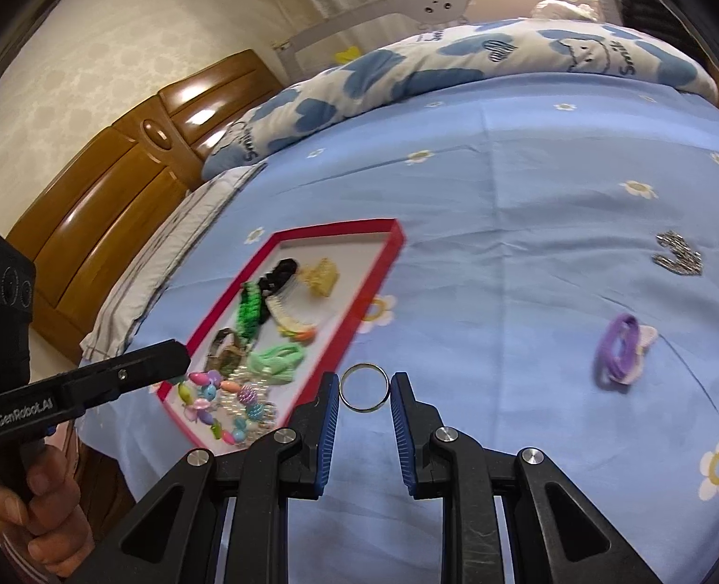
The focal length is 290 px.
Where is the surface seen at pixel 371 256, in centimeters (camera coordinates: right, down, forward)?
(1.4, -3.9, 31.6)

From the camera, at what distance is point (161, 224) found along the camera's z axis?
91.1 centimetres

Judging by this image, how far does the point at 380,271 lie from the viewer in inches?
10.77

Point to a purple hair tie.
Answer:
(619, 355)

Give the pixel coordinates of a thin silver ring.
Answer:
(364, 365)

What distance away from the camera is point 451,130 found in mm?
453

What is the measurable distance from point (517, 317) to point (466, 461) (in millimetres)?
160

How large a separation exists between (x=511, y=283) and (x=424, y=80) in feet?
2.375

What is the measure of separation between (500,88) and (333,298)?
679 mm

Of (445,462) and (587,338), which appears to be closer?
(445,462)

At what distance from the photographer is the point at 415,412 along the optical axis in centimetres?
9.0

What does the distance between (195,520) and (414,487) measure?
0.186ft

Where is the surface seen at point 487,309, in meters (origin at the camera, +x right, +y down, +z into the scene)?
(0.100, 0.013, 0.210)

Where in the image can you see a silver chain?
[678,258]

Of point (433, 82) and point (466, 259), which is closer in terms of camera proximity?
point (466, 259)

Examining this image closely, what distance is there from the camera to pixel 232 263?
47.2cm

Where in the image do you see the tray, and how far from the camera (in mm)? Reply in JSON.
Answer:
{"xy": [380, 274], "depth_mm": 274}

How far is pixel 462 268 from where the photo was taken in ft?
0.818

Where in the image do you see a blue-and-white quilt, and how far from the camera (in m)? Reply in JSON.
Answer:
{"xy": [450, 72], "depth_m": 0.591}

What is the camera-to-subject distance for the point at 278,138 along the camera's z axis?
0.847 meters

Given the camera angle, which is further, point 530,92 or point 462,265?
point 530,92

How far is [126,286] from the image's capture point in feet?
1.882

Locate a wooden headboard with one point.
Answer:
[120, 181]
